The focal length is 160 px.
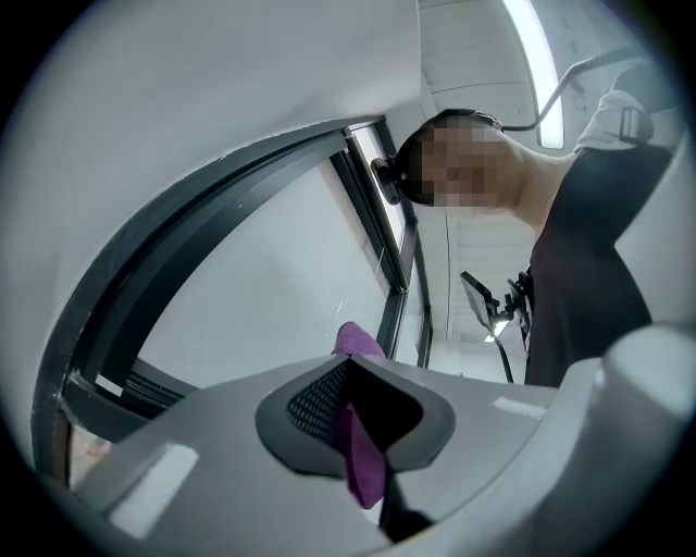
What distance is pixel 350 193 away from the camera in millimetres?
554

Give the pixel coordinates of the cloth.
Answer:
(364, 462)

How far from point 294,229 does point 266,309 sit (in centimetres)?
19.3

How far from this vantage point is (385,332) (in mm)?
758

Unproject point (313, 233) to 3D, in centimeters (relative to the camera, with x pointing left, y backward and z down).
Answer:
(9.3, -42.1, -11.8)

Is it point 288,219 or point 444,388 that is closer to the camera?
point 444,388

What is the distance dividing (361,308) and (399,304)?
30.6 centimetres

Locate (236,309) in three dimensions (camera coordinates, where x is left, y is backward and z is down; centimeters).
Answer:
(19.7, -25.2, 5.6)

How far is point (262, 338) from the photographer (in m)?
0.291

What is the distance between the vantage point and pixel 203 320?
202 millimetres

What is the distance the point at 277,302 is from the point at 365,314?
1.316ft

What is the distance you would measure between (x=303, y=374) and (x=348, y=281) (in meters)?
0.479

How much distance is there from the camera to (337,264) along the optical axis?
50.6 cm

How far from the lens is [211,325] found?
21.2 centimetres

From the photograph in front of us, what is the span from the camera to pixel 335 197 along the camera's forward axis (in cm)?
49.7

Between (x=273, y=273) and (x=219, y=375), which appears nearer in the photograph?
(x=219, y=375)

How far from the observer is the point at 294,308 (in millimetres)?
365

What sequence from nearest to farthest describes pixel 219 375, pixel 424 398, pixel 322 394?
pixel 424 398
pixel 322 394
pixel 219 375
